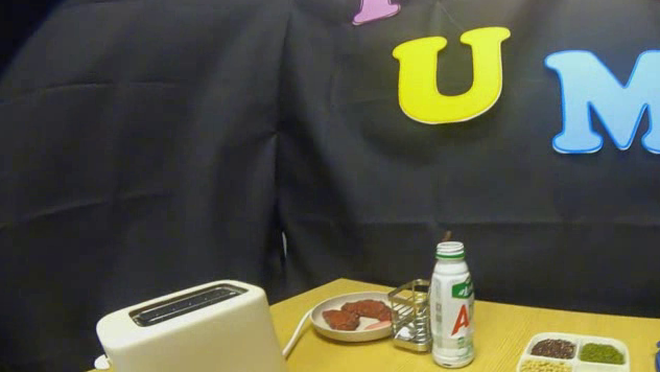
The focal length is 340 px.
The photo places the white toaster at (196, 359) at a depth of 28.3 centimeters.
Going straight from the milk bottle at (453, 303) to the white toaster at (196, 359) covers 32.0 centimeters.
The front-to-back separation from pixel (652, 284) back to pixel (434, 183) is 34.2 centimeters.
